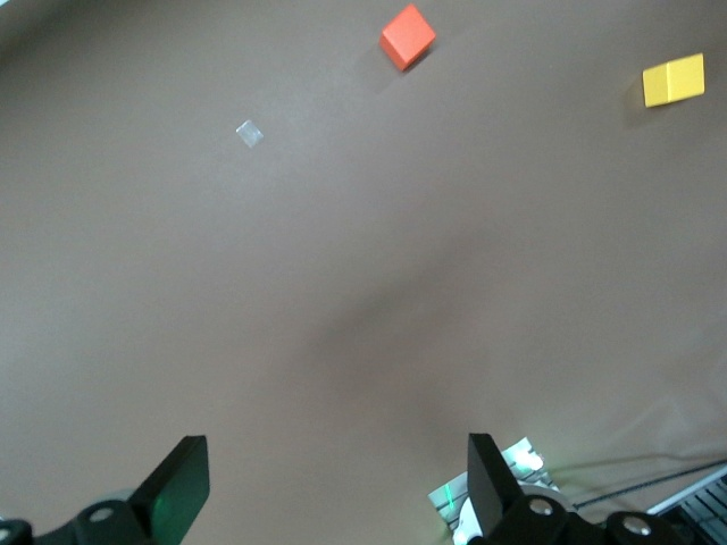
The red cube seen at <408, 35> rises 46 mm from the table.
